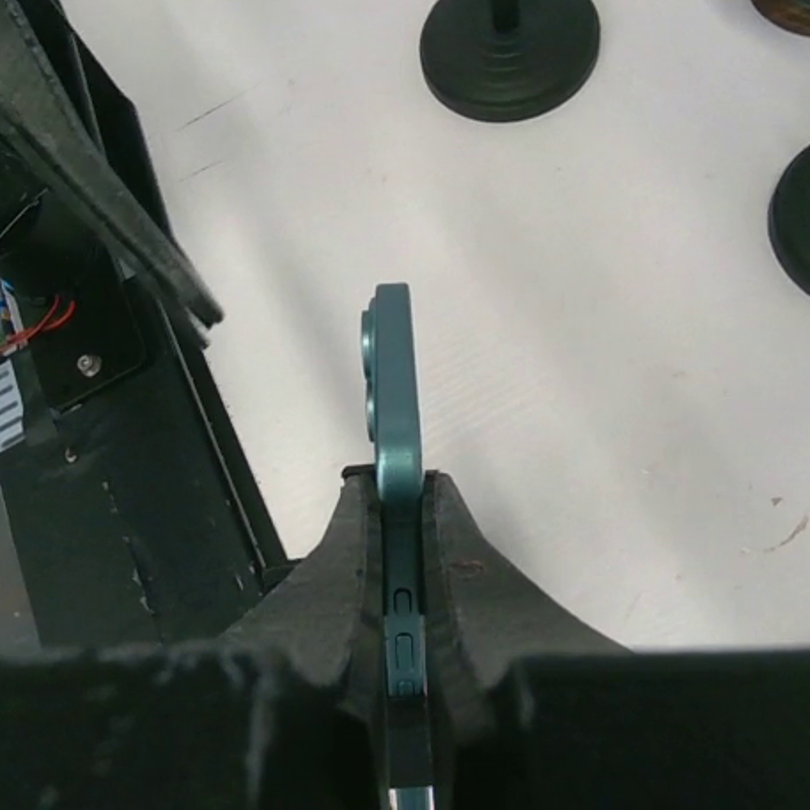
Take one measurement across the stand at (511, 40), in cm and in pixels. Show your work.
Real size ≈ 11.1 cm
Edge pixels: (420, 40), (598, 40)
Size in pixels = 598 - 420 = 178 px
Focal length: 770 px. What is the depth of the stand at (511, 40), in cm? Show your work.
Distance = focal length * real size / size in pixels = 770 * 11.1 / 178 = 48.0 cm
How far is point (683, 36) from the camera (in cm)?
46.6
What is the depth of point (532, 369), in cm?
41.8
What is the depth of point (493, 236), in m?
0.448
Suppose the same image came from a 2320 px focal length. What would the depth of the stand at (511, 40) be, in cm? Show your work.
Distance = focal length * real size / size in pixels = 2320 * 11.1 / 178 = 144.7 cm
